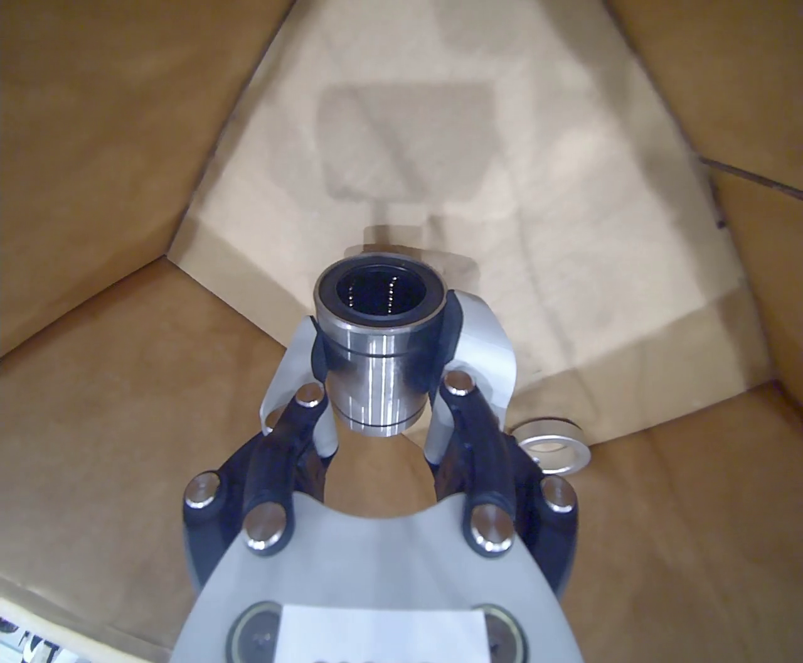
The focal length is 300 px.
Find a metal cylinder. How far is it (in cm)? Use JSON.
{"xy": [377, 304], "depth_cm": 12.1}
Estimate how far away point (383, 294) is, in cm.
12.0
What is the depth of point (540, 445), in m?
0.206
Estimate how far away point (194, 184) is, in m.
0.144
